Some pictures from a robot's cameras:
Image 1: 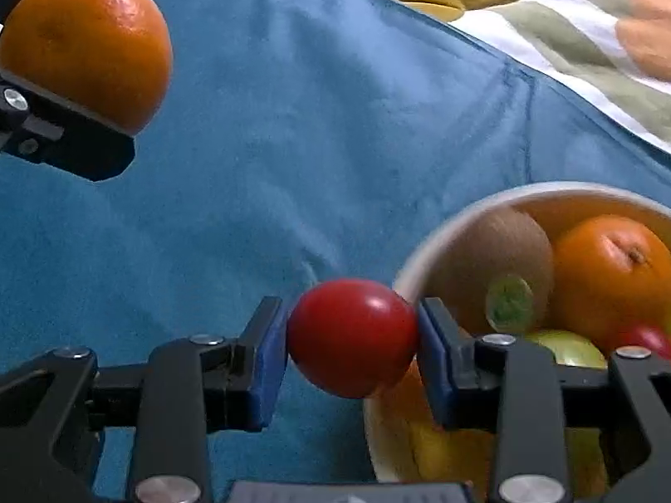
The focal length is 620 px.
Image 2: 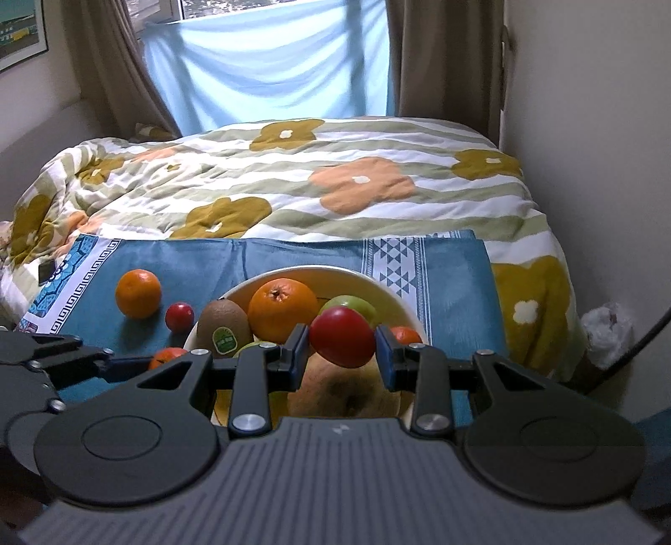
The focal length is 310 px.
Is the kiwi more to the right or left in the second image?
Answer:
left
